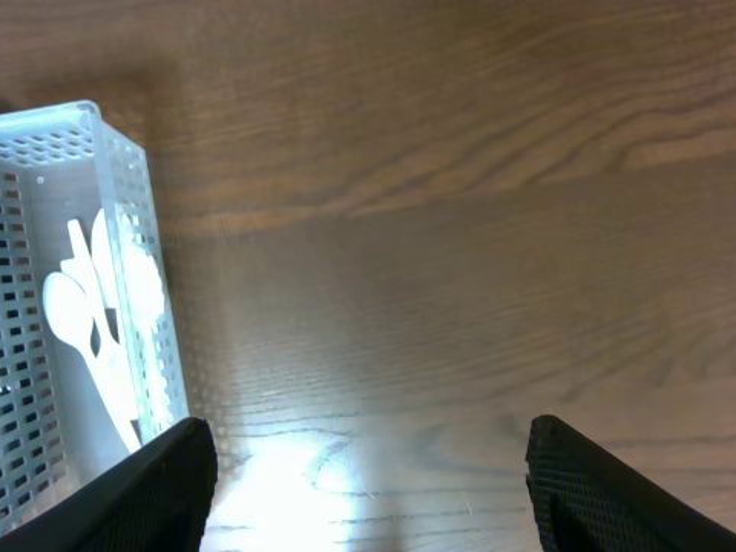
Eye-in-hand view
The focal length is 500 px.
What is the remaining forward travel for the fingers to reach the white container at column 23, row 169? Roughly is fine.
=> 32 centimeters
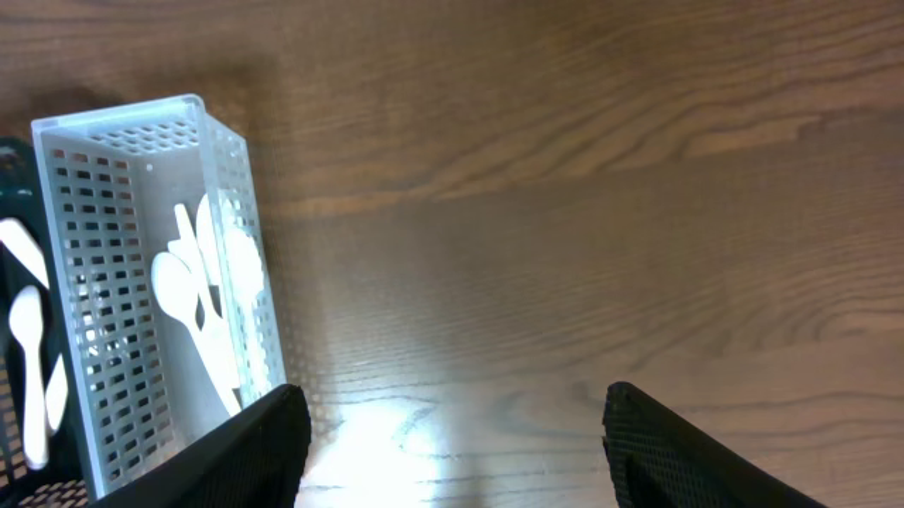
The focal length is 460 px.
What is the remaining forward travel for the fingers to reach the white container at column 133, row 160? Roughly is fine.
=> 32 centimeters
